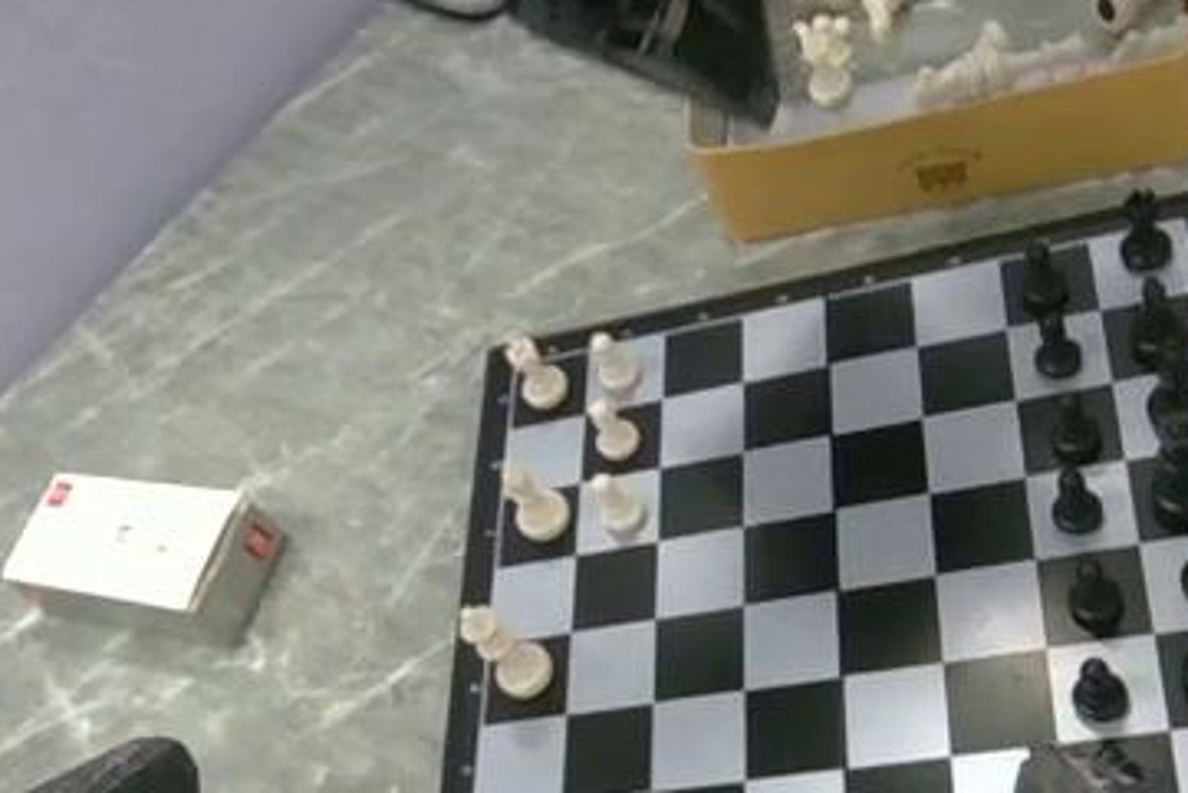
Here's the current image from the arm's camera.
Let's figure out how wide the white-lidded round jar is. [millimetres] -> I can't see the white-lidded round jar here.
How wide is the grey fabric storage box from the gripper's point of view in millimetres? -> The camera can't see the grey fabric storage box from here.
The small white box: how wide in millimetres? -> Approximately 61 mm.
